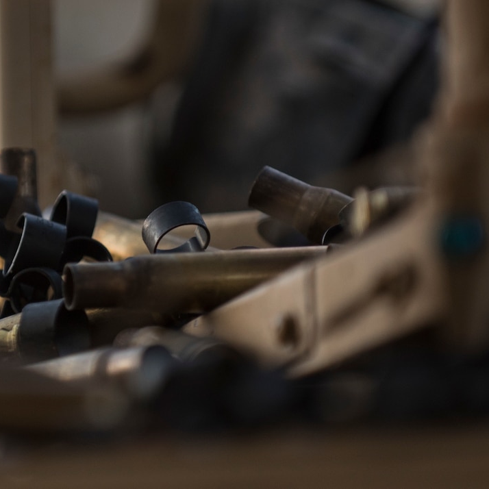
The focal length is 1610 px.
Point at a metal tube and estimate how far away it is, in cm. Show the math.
Position in the image: (176, 279)
Opposite edges: (64, 293), (324, 253)
Apparent size = √((324 − 64)² + (293 − 253)²) = 263 px
Actual size ≈ 7.9 cm
Distance from the camera = focal length × actual size ÷ apparent size = 1610 × 7.9 ÷ 263 = 48.4 cm
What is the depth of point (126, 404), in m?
0.388
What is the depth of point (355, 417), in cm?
37.1
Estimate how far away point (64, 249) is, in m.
0.571
